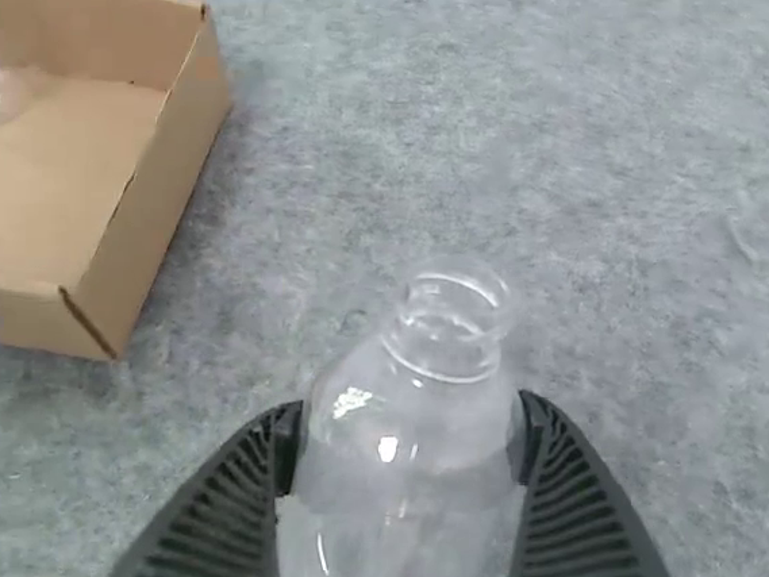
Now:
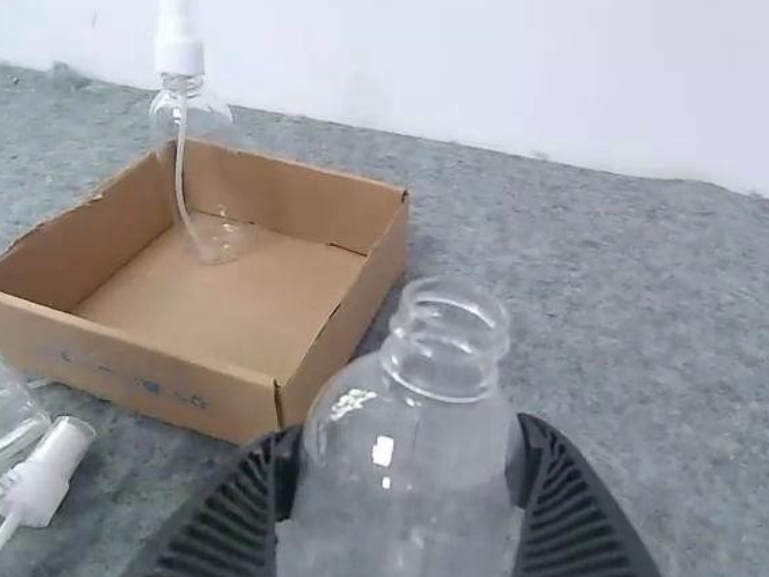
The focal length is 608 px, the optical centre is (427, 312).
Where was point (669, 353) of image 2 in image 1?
[535, 172]
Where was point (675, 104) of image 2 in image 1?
out of view
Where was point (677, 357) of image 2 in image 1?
[544, 176]
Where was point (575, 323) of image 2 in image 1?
[434, 151]
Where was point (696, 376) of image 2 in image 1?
[563, 195]
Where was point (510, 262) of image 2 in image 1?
[356, 82]
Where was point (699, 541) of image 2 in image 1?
[562, 371]
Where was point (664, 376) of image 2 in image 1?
[530, 200]
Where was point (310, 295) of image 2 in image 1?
[113, 154]
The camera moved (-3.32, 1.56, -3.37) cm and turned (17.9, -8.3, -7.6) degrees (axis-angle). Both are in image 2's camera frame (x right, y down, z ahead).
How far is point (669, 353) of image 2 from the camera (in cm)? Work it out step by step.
In image 1: (535, 172)
Lens distortion: small
Corrected for the turn = (535, 172) rotated by (-17.9, 8.3, 7.6) degrees = (632, 384)
Disparity in x = 632 - 669 = -37 px
Pixels from centre = 632 - 427 = 205 px
Depth = (focal length · move right - pixels from centre · move ahead) / disparity = (608 · (-3.32) - 205 · (-3.37)) / (-37) = (-2018.56 - (-690.85)) / (-37) = -1327.71 / (-37) = 35.9 cm
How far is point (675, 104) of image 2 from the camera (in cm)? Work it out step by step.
In image 1: out of view, so can't triangulate
Depth ≈ 47.6 cm
